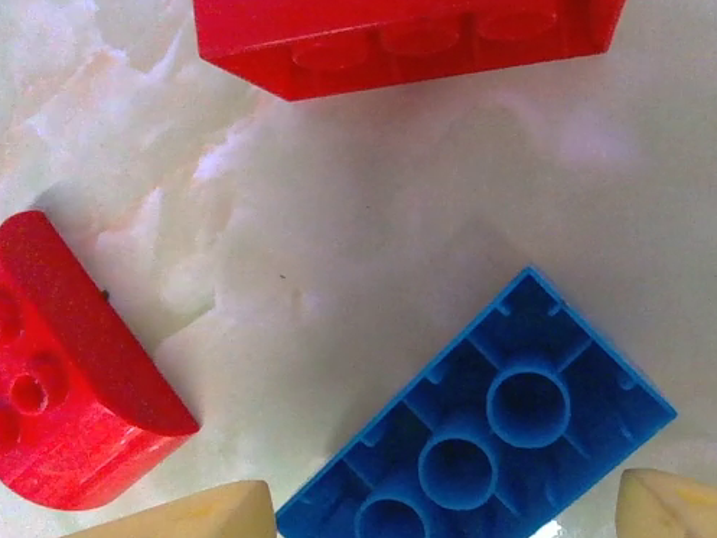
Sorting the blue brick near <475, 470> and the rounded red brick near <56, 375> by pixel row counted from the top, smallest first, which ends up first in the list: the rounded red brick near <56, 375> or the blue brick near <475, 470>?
the rounded red brick
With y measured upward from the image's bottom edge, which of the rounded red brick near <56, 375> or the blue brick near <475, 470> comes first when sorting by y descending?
the rounded red brick
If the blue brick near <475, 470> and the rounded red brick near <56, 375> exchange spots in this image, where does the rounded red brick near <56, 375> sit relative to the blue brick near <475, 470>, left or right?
right
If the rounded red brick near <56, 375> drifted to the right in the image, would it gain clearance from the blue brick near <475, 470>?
no
